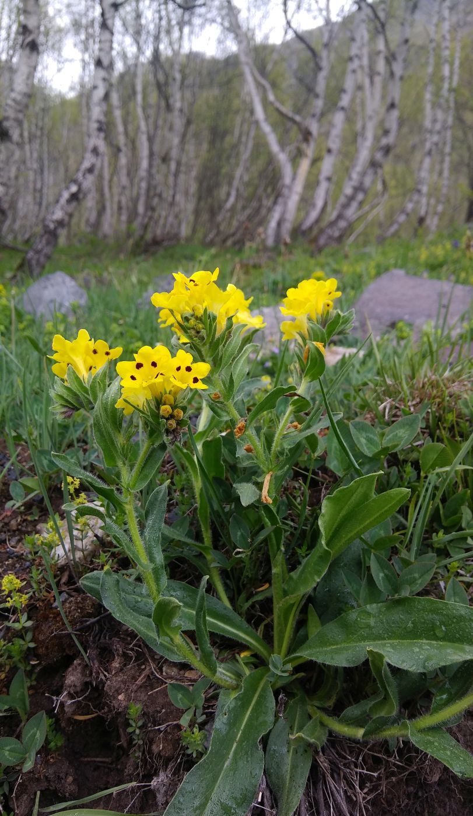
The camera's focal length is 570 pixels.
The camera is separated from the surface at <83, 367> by 32.3 cm.
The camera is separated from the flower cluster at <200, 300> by 31.7 cm.
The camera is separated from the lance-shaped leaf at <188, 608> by 34.6 cm.
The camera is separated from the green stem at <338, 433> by 34.2 cm.
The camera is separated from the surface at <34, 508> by 43.2 cm.
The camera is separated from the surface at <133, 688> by 35.3 cm.
